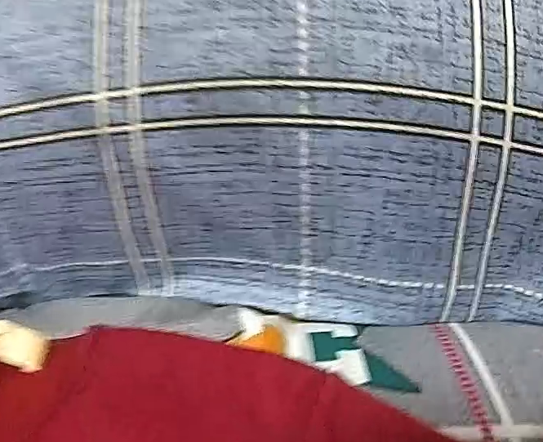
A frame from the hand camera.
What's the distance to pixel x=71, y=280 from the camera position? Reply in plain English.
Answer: 25.1 centimeters from the camera.
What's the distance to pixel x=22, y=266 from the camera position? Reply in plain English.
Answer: 24.5 centimeters from the camera.
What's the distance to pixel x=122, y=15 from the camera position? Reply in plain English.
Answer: 19.8 centimeters from the camera.
